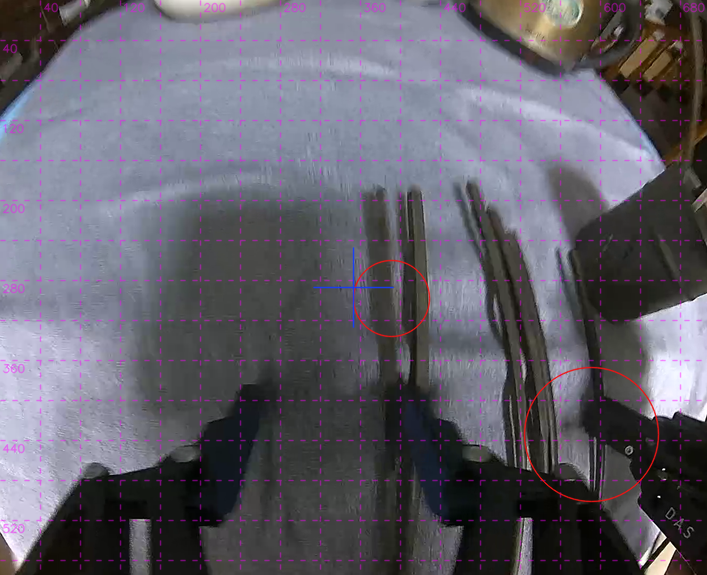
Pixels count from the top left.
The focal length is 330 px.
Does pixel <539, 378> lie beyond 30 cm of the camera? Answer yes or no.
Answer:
No.
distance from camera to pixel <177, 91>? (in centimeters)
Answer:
15 cm.
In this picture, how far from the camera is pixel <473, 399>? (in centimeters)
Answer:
13 cm.
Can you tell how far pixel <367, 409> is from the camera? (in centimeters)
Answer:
12 cm.
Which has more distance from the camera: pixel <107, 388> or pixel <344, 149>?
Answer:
Pixel <344, 149>.
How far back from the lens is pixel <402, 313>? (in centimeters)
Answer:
13 cm.
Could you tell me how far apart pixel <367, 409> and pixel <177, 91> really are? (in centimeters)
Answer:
21 cm.
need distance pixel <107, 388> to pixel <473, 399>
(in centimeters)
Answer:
16 cm.
